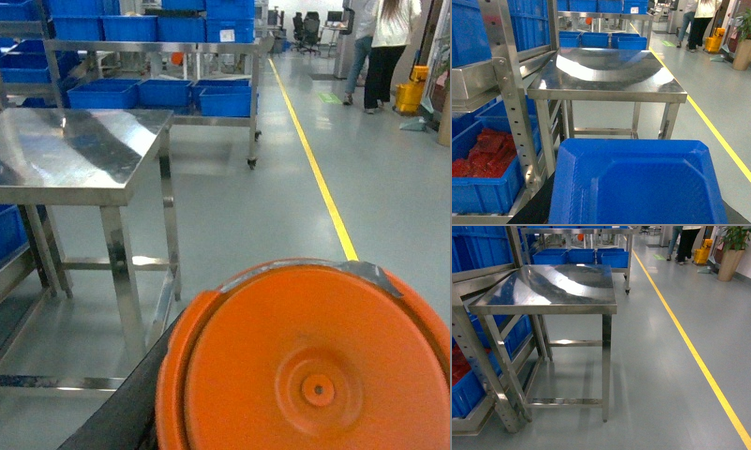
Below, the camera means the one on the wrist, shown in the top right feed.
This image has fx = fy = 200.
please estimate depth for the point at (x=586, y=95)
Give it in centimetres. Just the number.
68.2

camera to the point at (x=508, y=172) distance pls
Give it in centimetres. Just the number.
70.9

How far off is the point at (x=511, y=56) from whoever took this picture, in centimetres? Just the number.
54.6

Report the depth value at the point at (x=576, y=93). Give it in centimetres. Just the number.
67.6

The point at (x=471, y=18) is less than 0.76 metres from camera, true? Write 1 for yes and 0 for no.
1

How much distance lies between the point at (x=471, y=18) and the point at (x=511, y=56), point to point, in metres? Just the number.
0.184

